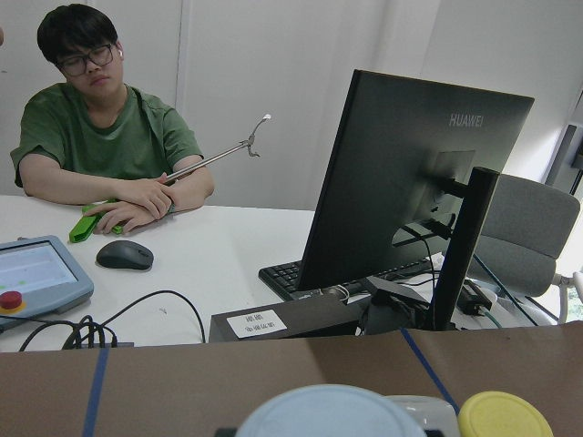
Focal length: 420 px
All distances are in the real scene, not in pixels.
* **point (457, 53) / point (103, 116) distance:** 1.44 metres
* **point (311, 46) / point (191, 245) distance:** 1.69 metres
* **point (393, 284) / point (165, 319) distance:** 0.44 metres
